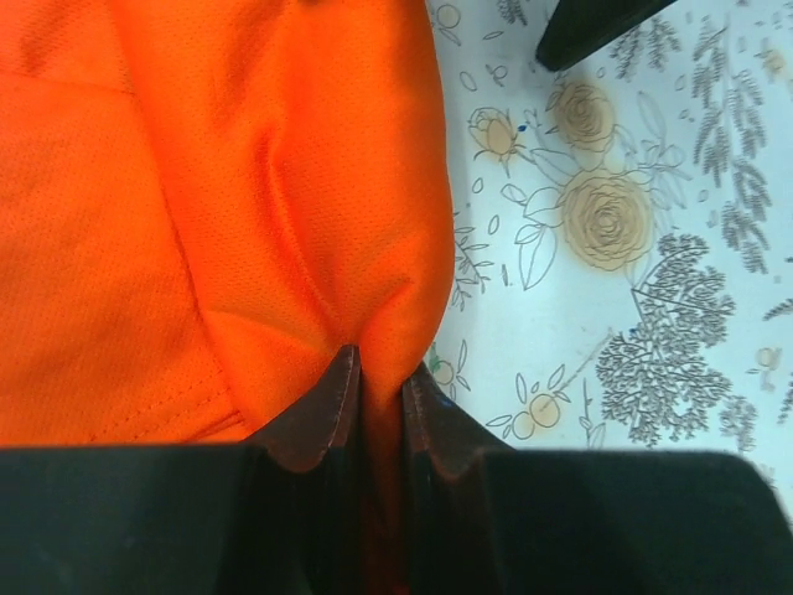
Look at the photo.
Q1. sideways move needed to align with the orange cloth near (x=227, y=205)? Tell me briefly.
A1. Probably 42 millimetres to the left.

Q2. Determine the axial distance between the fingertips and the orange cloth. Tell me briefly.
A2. The orange cloth is 23 millimetres ahead.

